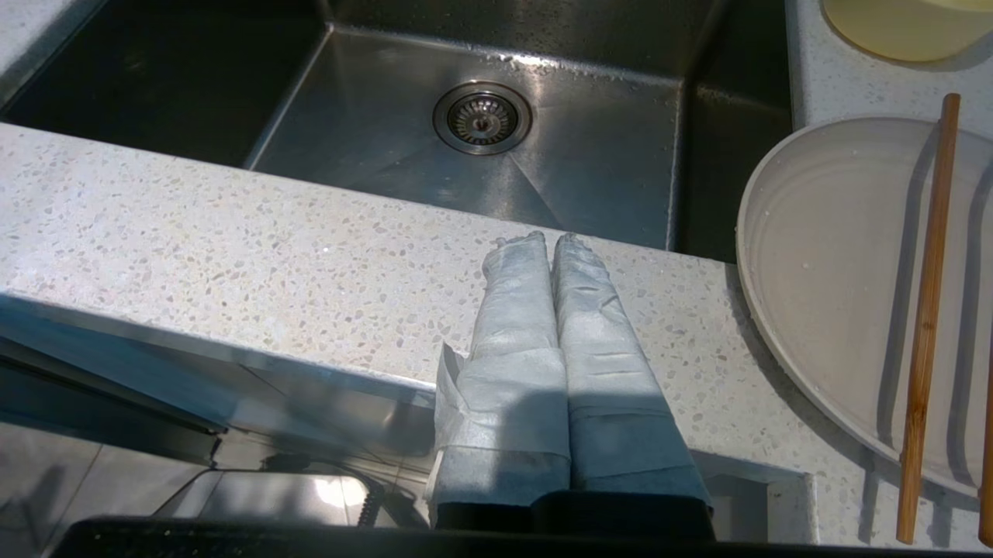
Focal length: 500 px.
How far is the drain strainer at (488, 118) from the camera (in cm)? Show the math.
True span ≈ 11.3 cm
Edge pixels: (434, 118), (531, 118)
Apparent span = 531 - 434 = 97 px
Depth = focal length · true span / apparent span = 500 · 11.3 / 97 = 58.2 cm
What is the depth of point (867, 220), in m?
0.265
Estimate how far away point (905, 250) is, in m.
0.259
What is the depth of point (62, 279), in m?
0.234
